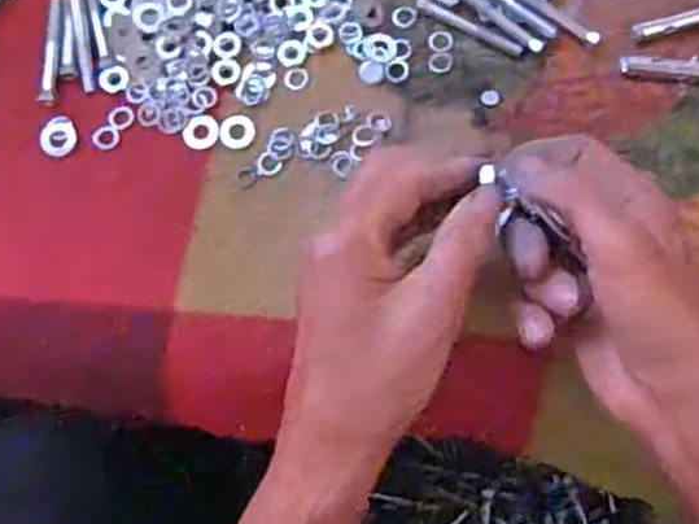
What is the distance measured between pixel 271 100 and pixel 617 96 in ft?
0.551

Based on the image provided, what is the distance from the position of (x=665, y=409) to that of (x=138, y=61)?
0.287 m

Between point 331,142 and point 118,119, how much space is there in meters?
0.105

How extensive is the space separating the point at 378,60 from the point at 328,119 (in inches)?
1.53

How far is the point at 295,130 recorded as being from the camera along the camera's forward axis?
0.400 meters

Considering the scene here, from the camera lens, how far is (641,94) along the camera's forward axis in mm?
382

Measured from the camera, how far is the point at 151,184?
1.313ft

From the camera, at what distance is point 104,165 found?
0.405 metres

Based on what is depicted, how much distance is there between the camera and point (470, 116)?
39.1cm

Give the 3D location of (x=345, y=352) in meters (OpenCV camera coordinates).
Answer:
(-0.001, 0.030, 0.292)

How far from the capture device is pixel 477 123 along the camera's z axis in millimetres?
390

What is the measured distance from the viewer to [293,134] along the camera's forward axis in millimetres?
400

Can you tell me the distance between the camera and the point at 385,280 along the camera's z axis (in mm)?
297

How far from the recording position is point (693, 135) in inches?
14.80

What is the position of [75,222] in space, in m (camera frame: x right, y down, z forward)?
(-0.127, -0.020, 0.399)

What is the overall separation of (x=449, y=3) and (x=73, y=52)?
7.41 inches

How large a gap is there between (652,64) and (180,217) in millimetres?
237

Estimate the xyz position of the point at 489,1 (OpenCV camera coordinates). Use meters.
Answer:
(0.069, -0.129, 0.394)
